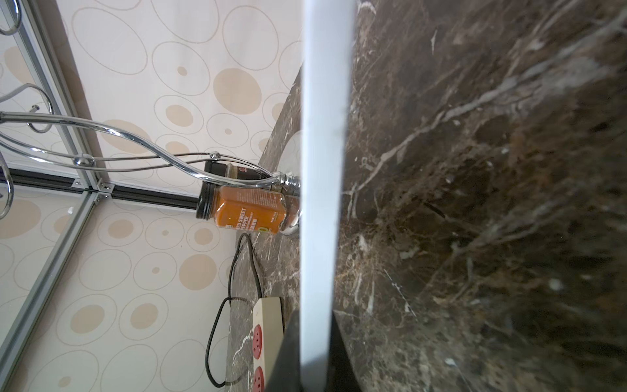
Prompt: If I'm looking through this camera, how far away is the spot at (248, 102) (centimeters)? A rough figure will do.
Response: 52 cm

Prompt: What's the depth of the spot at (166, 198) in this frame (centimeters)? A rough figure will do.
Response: 73 cm

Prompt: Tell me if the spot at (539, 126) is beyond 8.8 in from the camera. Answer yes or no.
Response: No

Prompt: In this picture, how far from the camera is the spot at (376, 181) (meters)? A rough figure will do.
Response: 0.19 m

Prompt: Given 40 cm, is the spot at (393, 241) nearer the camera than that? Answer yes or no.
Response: Yes

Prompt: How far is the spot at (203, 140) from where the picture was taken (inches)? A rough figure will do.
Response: 23 in

